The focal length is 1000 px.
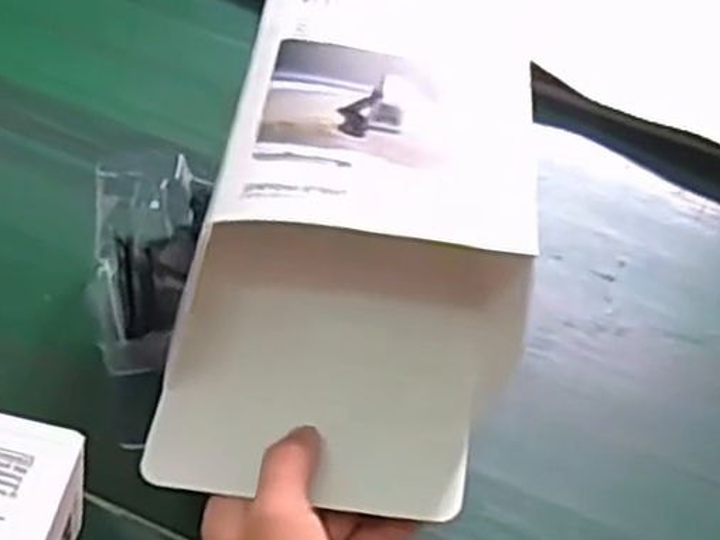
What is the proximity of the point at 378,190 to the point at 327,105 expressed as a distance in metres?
0.05

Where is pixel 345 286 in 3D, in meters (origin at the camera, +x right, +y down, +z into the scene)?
(-0.006, 0.007, 0.417)

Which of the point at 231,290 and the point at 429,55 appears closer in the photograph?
the point at 231,290

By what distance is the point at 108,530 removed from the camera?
0.43m

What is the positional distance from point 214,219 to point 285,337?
0.06 metres

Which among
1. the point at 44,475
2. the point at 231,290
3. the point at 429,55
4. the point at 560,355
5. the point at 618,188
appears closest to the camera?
the point at 44,475

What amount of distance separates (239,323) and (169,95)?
34.5 centimetres

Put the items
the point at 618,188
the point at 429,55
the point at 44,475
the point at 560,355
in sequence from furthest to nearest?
the point at 618,188 > the point at 560,355 > the point at 429,55 > the point at 44,475

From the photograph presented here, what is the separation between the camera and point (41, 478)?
29.6 cm

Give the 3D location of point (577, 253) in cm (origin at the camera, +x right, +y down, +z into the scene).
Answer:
(13.0, -1.0, 59.4)

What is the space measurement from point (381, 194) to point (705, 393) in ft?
0.78

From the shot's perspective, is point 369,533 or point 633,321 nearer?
point 369,533

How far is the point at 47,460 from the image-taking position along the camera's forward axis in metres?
0.30

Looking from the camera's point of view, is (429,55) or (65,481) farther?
(429,55)

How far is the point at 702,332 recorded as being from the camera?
1.856 ft

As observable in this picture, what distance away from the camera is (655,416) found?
1.744ft

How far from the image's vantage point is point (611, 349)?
55.6 cm

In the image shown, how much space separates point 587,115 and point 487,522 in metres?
0.32

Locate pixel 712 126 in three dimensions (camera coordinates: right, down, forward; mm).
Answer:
(233, -95, 657)

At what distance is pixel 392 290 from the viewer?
41.7 centimetres

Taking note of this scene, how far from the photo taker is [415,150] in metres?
0.43

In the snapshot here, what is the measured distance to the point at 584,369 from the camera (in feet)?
1.79

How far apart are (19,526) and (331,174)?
195 millimetres
